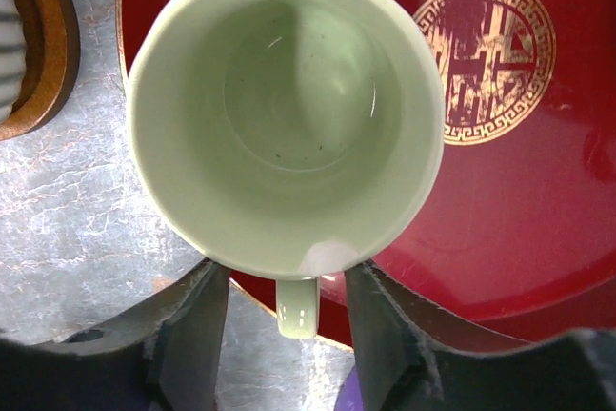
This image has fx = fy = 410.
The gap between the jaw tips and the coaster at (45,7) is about 0.152 metres.
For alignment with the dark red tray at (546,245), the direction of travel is right.
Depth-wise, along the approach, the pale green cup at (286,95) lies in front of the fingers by 0.045 metres.
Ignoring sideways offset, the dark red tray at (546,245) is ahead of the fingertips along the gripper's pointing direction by 0.040 metres.
